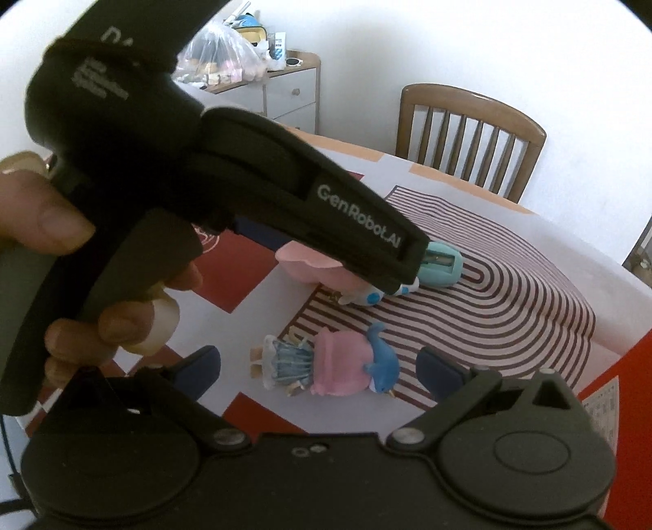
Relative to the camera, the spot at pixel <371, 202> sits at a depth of 8.9 cm.
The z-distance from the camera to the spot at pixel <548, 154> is 68.7 cm.
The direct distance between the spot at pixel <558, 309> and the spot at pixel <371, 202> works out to 21.0 cm.
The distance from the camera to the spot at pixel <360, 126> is 96.0 cm.
